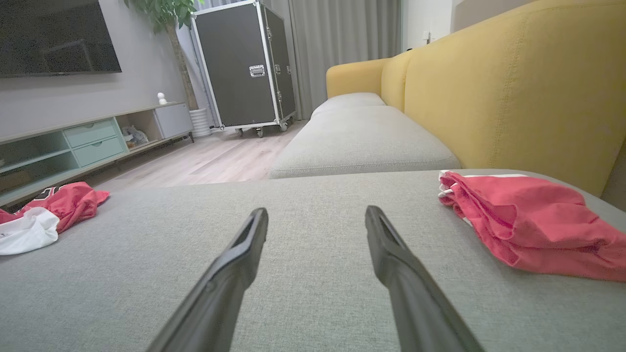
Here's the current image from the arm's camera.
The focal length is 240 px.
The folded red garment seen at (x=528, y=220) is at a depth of 0.21 m.
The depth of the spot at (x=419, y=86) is 1.15 m.
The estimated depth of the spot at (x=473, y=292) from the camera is 0.21 m.
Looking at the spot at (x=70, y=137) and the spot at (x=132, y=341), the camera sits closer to the spot at (x=132, y=341).
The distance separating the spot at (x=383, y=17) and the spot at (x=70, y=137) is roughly 3.58 m.
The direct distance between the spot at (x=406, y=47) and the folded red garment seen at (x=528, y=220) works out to 3.30 m.
